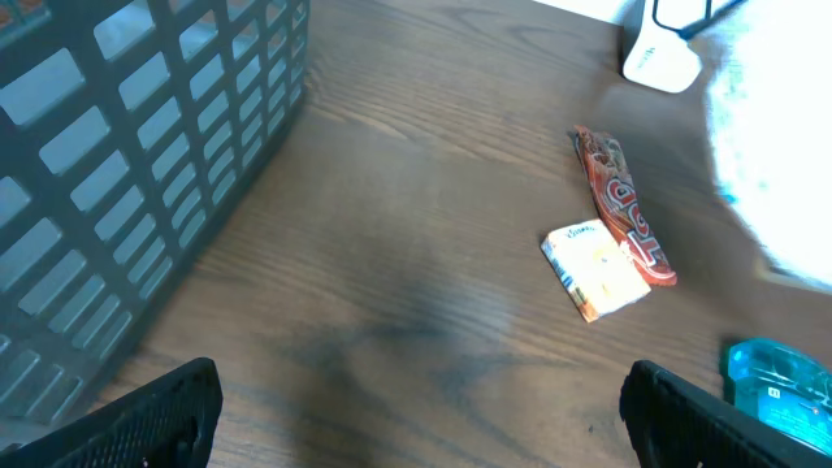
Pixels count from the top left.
how far in front of the tool tip is the red-brown snack packet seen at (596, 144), along the approach
[cm]

Around 35.0 cm forward.

Should you shift left or right to be lined up with the red-brown snack packet?

For the red-brown snack packet, it's right.

